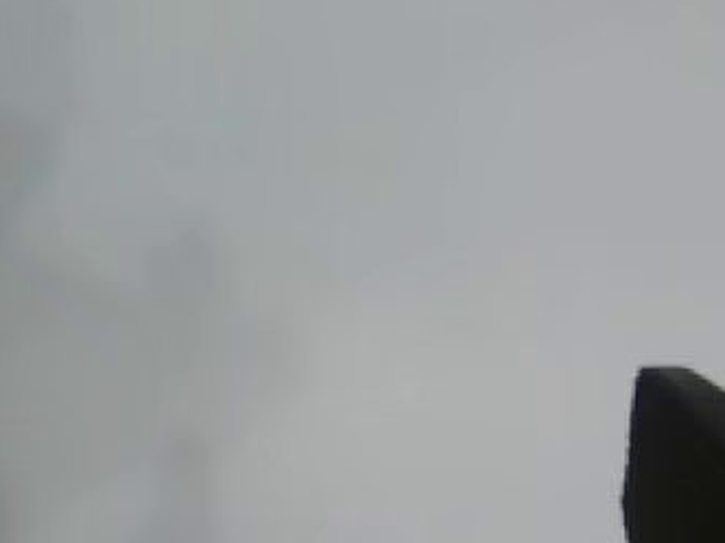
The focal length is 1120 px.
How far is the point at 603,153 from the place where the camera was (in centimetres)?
42.8

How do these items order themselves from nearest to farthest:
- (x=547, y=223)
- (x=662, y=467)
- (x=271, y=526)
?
(x=662, y=467) → (x=271, y=526) → (x=547, y=223)

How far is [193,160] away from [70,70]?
72 mm

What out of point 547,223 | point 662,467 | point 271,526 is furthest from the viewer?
point 547,223

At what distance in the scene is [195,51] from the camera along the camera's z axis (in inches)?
17.80

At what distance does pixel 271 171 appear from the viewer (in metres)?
0.418

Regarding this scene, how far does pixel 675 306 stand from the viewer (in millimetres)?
391

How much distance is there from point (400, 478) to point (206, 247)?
0.353 ft

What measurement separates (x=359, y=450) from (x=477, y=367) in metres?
0.049

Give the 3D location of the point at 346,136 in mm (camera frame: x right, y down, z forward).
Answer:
(-6, -52, 429)

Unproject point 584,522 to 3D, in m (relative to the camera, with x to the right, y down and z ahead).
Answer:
(0.065, 0.073, 0.347)

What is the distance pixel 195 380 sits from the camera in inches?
14.47

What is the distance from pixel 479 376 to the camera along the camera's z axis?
1.224 feet

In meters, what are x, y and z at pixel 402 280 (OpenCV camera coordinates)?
(0.014, 0.003, 0.393)

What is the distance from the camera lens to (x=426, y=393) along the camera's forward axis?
1.210 ft

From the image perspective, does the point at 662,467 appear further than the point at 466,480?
No

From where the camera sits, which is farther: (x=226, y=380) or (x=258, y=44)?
(x=258, y=44)

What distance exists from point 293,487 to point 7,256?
13.4cm

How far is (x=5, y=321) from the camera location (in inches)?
14.84

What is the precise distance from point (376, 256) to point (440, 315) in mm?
32

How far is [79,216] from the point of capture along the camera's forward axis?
0.403m

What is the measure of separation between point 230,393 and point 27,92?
161mm
